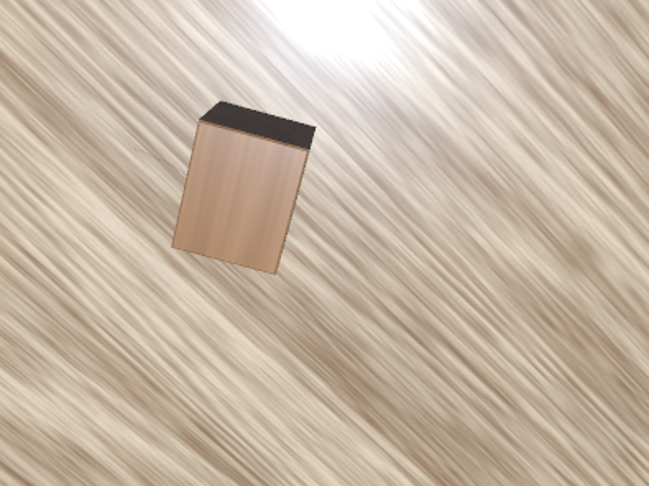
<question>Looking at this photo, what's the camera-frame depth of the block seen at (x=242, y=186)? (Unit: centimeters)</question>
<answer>20.9 cm</answer>
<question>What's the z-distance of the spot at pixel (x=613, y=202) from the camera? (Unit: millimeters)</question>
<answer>241 mm</answer>
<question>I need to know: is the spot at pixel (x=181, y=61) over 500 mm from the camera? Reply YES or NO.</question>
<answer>NO</answer>
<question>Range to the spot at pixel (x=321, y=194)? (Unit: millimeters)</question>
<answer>245 mm</answer>
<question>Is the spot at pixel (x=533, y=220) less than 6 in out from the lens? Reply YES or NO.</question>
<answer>NO</answer>
